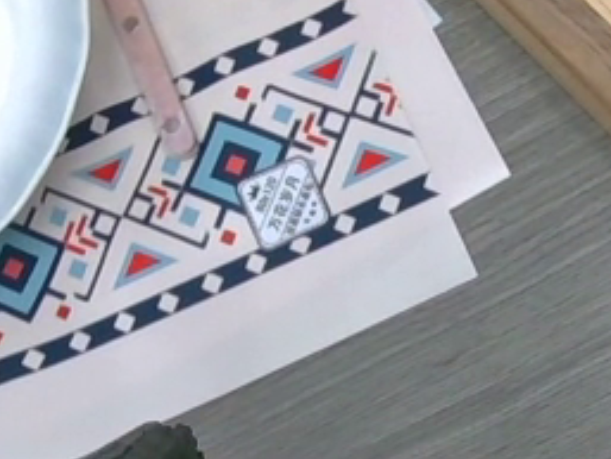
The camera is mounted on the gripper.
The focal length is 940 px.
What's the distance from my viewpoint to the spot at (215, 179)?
The spot at (215, 179) sits 36.9 centimeters from the camera.
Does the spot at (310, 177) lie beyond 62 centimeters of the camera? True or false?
false
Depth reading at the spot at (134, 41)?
From the lens, the spot at (134, 41) is about 38.9 centimeters away.
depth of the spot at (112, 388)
The distance from the camera to the spot at (112, 388) is 36.0 centimeters.
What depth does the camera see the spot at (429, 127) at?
The camera is separated from the spot at (429, 127) by 34.8 centimeters.
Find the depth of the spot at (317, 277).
The distance from the camera to the spot at (317, 277) is 34.7 centimeters.
